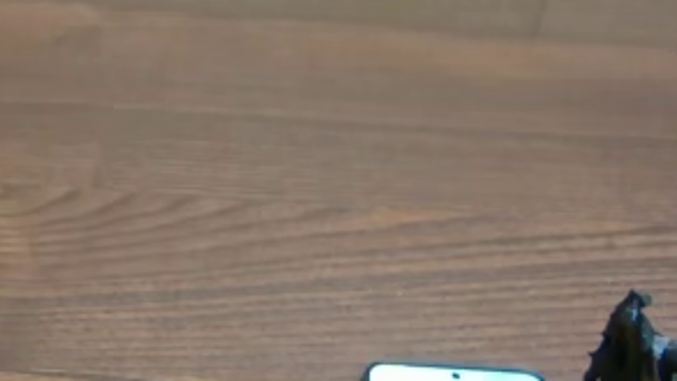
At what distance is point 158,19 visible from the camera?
1.879 feet

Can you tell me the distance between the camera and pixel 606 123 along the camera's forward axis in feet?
1.82

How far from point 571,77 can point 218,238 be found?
0.35m

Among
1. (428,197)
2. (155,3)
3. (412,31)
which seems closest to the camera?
(428,197)

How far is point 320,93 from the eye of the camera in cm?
51.9

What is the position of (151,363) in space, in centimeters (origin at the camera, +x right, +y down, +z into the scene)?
(-7.7, 7.1, 30.7)

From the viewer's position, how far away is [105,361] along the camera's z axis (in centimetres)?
30.2

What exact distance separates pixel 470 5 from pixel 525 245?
28.6 cm

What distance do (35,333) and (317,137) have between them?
0.733 feet

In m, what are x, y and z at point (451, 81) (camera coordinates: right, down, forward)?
(0.080, -0.080, 0.566)

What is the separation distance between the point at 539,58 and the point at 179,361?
1.391 ft

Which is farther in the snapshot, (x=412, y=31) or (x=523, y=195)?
(x=412, y=31)

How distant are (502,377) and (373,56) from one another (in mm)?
308

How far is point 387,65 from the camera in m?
0.57

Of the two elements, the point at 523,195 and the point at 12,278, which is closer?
the point at 12,278

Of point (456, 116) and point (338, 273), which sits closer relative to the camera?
point (338, 273)

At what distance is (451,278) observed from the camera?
0.39 meters

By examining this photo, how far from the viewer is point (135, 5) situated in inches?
23.16

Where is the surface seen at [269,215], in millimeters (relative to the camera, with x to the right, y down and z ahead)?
(-37, 13, 399)

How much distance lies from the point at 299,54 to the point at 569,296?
266mm

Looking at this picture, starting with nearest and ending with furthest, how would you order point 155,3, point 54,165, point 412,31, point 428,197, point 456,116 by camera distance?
point 54,165 → point 428,197 → point 456,116 → point 155,3 → point 412,31

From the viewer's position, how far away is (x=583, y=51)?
65.4 centimetres

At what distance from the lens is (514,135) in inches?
20.32
